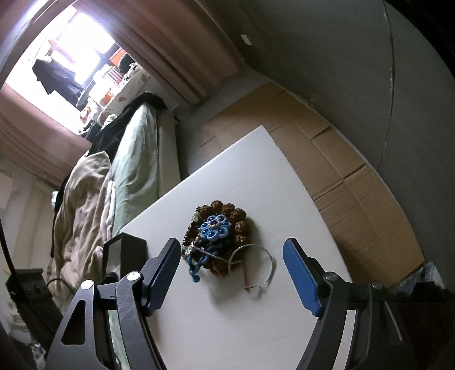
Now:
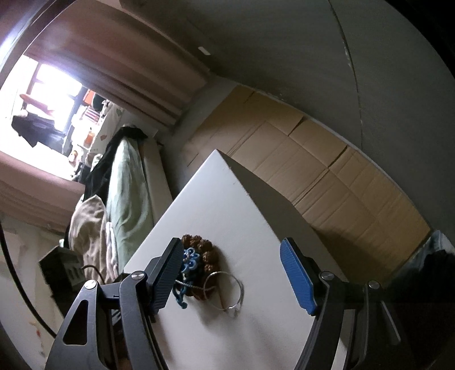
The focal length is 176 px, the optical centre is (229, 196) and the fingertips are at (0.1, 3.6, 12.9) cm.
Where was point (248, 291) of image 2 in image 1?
[279, 270]
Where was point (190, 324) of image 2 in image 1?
[195, 304]
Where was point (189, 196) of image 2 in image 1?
[223, 164]
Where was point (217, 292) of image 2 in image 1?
[242, 268]
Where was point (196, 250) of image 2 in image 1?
[228, 218]
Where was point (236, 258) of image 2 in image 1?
[273, 233]
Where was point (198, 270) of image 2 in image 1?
[227, 240]
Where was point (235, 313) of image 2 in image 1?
[259, 293]
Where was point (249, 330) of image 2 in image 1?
[272, 313]
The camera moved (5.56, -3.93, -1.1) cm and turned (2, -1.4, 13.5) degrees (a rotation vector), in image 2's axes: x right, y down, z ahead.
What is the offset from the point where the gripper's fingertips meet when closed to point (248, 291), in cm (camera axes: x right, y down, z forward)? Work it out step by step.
Match in image 1: (279, 270)
Lens distortion: too large to triangulate
Depth ≈ 18.0 cm
Right of the camera ≈ 2.1 cm
Down from the camera ≈ 11.0 cm
Offset = (right, down, depth) - fingertips = (2.1, 11.0, 18.0) - (0.1, 3.6, 12.9) = (2.0, 7.4, 5.1) cm
If I closed now, would that point be between the fingertips? no
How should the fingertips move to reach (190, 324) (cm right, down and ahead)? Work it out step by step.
Match in image 1: (195, 304)
Lens distortion: too large to triangulate
Depth ≈ 21.8 cm
Right of the camera ≈ -6.2 cm
Down from the camera ≈ 20.2 cm
Offset = (right, down, depth) - fingertips = (-6.2, 20.2, 21.8) - (0.1, 3.6, 12.9) = (-6.3, 16.6, 8.9) cm
If I closed now, would that point be between the fingertips? no
